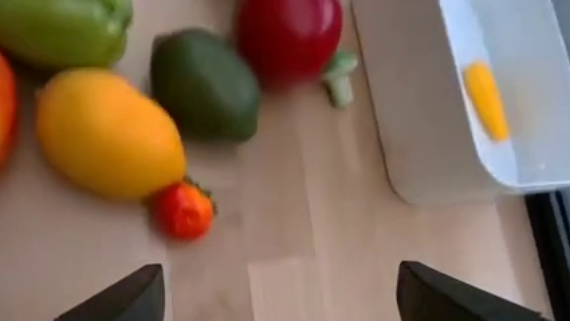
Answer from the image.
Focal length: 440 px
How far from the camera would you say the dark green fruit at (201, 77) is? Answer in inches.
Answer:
Maybe 9.2 in.
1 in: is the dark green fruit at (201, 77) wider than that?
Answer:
Yep
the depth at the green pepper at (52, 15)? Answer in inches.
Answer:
Roughly 7.7 in from the viewpoint.
